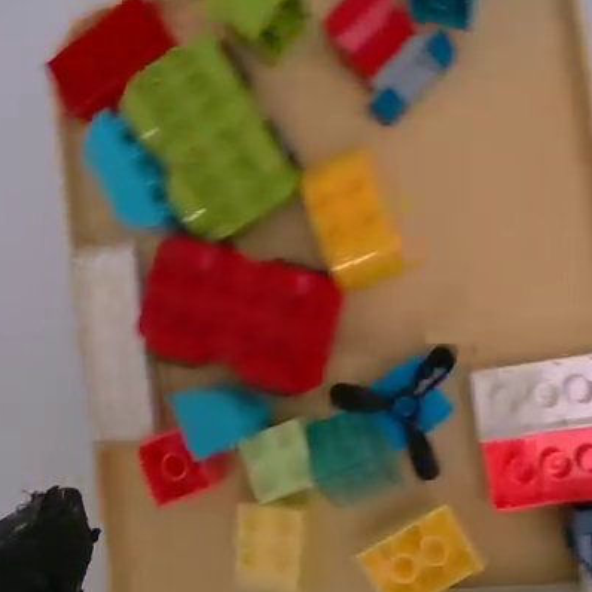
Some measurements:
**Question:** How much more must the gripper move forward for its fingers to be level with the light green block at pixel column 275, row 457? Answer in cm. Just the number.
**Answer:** 14.5

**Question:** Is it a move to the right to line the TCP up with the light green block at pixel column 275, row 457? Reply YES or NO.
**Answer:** NO

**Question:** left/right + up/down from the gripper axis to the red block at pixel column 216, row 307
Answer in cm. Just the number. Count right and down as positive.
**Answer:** (-7.1, 4.5)

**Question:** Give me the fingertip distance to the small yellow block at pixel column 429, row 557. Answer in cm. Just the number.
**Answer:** 18.4

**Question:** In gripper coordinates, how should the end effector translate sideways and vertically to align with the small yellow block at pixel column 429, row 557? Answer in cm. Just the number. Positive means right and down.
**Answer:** (2.7, 14.0)

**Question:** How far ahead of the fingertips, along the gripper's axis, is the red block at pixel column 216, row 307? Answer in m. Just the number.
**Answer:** 0.177

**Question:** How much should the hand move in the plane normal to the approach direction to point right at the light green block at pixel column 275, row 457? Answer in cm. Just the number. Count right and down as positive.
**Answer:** (-4.3, 10.8)

